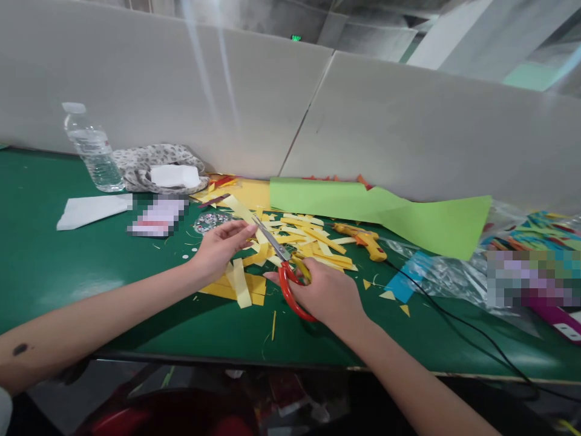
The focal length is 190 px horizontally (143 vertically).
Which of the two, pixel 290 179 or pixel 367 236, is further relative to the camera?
pixel 290 179

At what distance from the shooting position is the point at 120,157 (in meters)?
0.411

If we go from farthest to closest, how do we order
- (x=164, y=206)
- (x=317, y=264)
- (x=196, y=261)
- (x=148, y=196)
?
(x=148, y=196)
(x=164, y=206)
(x=317, y=264)
(x=196, y=261)

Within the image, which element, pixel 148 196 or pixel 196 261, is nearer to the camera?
pixel 196 261

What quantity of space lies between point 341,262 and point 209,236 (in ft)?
0.879

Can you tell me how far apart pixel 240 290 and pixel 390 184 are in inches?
26.87

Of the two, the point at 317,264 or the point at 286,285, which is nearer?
the point at 286,285

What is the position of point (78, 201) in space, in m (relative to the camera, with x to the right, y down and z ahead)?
(-0.459, -0.047, 0.314)

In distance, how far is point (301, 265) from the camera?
0.964 feet

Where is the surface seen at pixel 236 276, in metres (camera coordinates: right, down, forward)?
(-0.086, 0.123, 0.294)

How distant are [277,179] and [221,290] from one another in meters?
0.487

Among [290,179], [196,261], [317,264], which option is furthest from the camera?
[290,179]

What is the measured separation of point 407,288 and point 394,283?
0.97 inches

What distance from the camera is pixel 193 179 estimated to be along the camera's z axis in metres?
0.461

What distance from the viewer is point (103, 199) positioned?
0.339m

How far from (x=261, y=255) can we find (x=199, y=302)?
0.460ft

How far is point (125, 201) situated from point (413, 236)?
707 mm

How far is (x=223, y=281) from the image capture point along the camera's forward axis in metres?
0.289

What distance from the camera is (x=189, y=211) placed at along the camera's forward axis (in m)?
0.398

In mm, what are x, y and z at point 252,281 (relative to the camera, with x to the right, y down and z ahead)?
(-61, 135, 304)

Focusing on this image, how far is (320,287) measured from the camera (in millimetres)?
256

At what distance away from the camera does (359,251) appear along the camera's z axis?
0.468 metres

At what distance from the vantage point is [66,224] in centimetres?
26.2
